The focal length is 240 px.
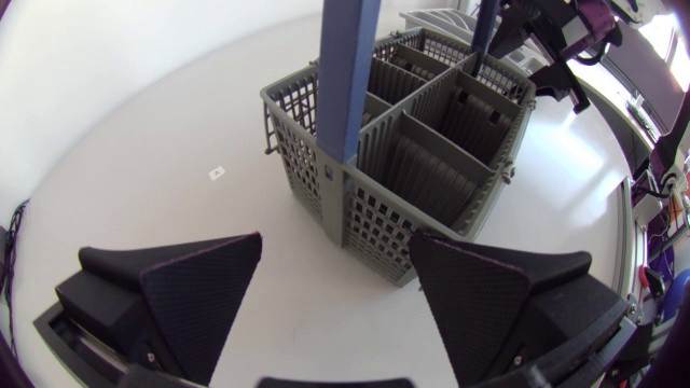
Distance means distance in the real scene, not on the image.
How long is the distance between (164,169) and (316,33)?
1.447ft

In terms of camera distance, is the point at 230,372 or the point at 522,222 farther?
the point at 522,222

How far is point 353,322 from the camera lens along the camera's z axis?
16.8 cm

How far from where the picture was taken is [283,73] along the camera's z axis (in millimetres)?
386

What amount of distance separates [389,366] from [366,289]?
0.07 metres

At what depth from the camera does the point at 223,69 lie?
0.41 metres

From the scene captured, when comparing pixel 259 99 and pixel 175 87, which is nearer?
pixel 259 99

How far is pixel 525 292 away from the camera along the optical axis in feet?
0.12

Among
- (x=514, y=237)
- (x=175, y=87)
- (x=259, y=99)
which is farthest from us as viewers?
(x=175, y=87)

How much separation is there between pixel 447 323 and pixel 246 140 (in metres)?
0.28

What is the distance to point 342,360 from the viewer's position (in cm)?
14.9

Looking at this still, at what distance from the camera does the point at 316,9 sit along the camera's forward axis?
1.986 ft

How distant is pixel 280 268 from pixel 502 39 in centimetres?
32.8

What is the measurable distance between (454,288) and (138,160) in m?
0.39

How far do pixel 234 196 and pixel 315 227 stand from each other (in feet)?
0.30

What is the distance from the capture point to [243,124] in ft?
1.01

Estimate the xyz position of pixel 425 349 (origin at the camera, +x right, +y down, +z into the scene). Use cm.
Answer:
(7.3, 14.0, 15.0)

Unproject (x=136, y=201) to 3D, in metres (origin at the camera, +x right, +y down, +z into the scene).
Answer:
(-0.252, 0.032, 0.234)

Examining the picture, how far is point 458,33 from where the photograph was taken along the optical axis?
0.45m

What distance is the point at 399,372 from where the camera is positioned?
0.14 metres

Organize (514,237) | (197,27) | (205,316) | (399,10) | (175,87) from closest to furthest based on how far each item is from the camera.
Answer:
(205,316) → (514,237) → (175,87) → (197,27) → (399,10)

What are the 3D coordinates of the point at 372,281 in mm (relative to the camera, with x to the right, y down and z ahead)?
(31, 88, 189)

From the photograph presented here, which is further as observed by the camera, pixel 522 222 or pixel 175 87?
pixel 175 87
